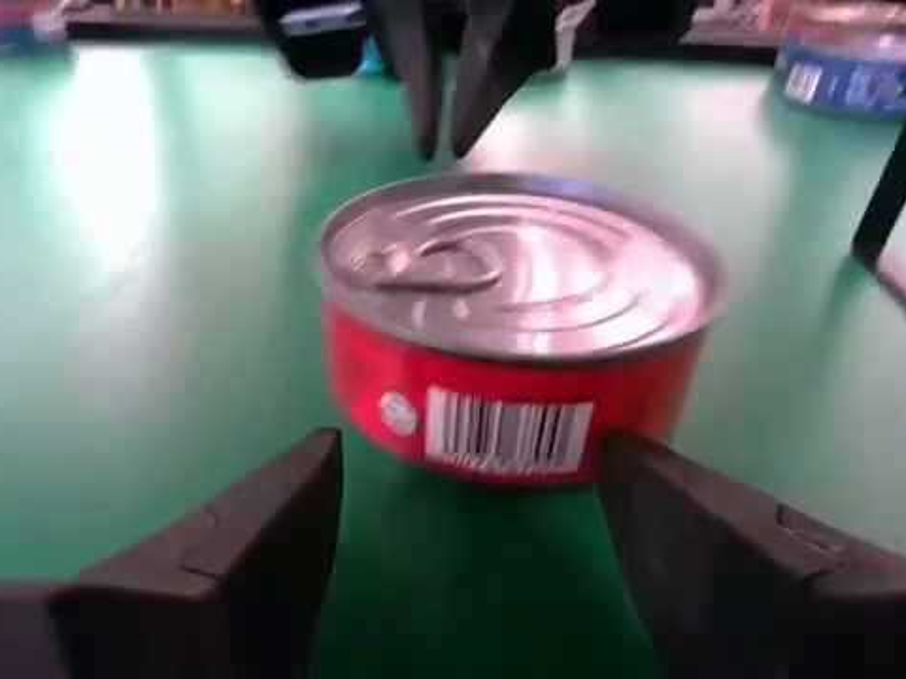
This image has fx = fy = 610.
**Question:** Quick check: width of the red-labelled can?
**Answer:** ~0.067 m

